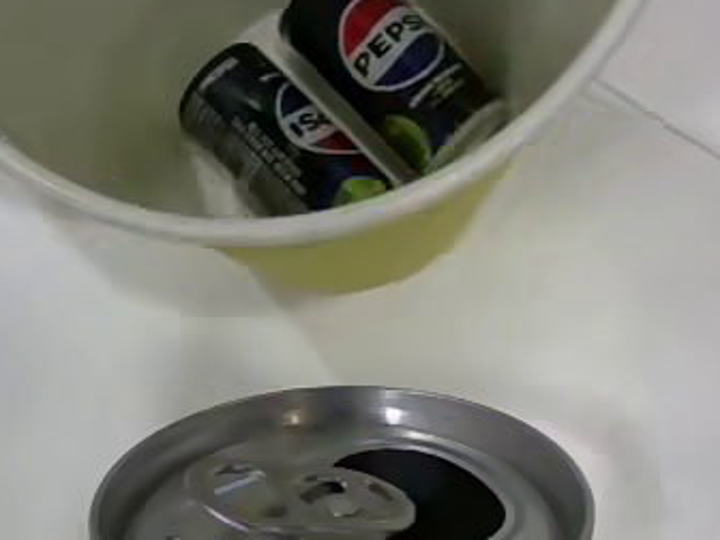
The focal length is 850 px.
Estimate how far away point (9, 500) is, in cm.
42.8
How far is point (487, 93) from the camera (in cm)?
37.2
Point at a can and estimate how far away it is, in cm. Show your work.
Location: (382, 54)
Endpoints: (350, 102), (430, 24)
Size in the image = √((430 − 350)² + (102 − 24)²) = 112 px
Actual size ≈ 4.7 cm
Depth = focal length × actual size / size in the image = 850 × 4.7 / 112 = 35.7 cm
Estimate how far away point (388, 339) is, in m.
0.418
